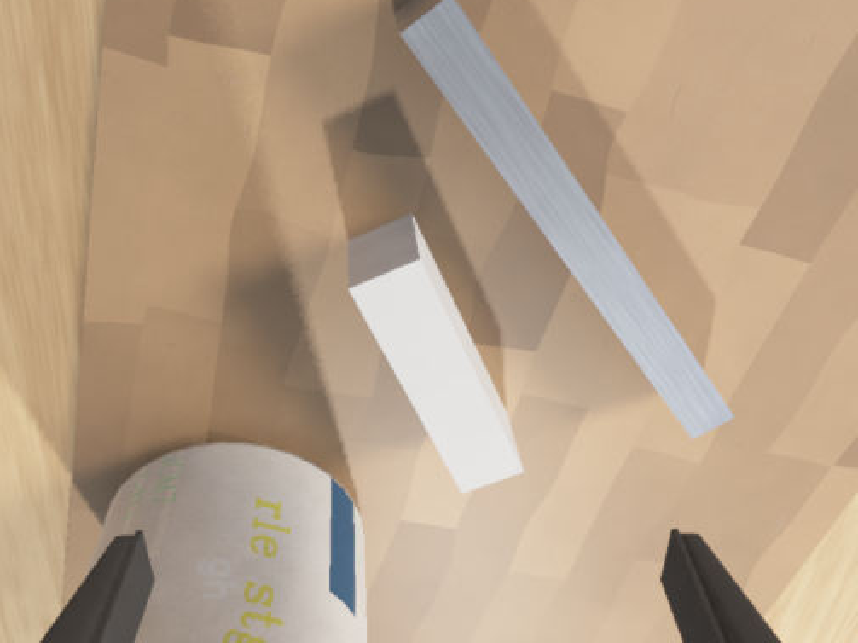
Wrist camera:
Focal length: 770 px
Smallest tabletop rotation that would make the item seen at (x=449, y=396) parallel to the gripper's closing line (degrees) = 67 deg
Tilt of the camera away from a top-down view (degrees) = 33 deg
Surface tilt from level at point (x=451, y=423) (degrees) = 0 deg
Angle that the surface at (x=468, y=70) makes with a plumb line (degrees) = 90 deg
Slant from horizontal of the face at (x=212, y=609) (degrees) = 90 deg
